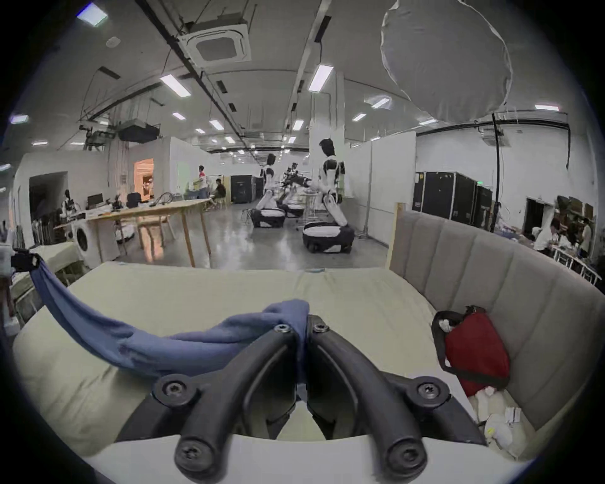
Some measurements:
Seen from the camera, the spot at (410, 203) lies at a depth of 2.1 metres.
The z-distance from the camera to the spot at (391, 303) is 0.6 metres.
Between the spot at (329, 127) and the spot at (408, 243), the one more in the foreground is the spot at (408, 243).
The depth of the spot at (459, 215) is 2.7 metres.
Depth-wise, of the spot at (319, 122) and the spot at (276, 143), the nearer is the spot at (319, 122).
